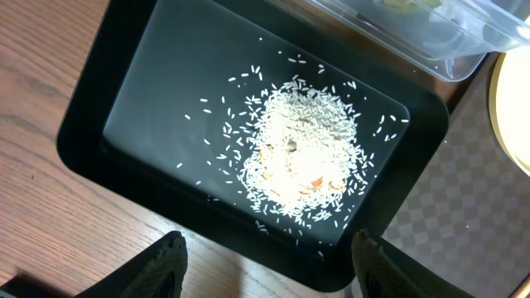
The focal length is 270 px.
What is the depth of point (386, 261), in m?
0.071
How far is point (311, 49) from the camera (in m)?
0.230
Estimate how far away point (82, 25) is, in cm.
23.9
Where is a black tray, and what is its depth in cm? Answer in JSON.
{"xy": [127, 136], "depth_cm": 25.1}
